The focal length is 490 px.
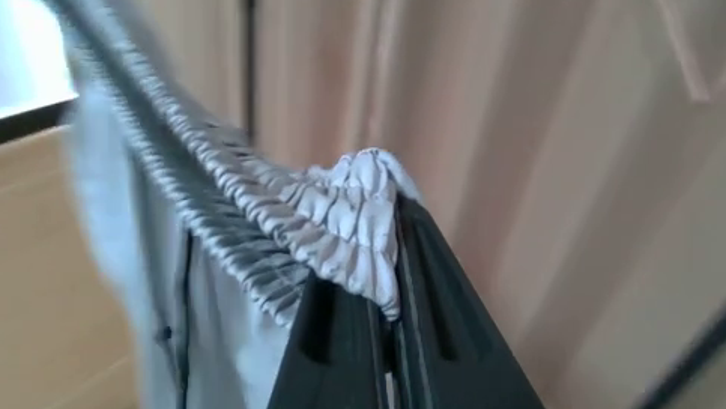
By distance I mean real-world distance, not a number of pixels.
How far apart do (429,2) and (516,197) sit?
323mm

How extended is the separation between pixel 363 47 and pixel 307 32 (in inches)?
4.26

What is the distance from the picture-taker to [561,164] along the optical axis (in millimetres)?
727

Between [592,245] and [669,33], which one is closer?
[669,33]

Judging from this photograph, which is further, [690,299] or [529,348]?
[529,348]

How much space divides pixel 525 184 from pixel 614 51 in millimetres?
221

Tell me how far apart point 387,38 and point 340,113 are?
6.45 inches

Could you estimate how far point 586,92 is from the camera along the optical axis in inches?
25.89

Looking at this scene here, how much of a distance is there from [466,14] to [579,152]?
251 mm

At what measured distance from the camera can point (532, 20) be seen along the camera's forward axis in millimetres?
657

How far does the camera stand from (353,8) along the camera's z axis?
77.6 centimetres

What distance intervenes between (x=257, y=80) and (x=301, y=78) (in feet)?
0.436

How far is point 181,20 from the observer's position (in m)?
1.007

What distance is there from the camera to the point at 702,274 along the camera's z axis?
0.684m

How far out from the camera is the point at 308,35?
0.854 meters

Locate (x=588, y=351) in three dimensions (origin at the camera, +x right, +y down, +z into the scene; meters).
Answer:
(0.394, 0.258, 0.855)

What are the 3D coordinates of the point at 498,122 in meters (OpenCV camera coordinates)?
(0.203, -0.123, 0.752)

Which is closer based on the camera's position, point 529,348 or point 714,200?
point 714,200

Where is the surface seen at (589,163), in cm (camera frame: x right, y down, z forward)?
(32.1, -5.8, 70.7)

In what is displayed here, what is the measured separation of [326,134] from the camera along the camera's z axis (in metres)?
0.937

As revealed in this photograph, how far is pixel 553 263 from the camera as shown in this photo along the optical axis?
817 mm
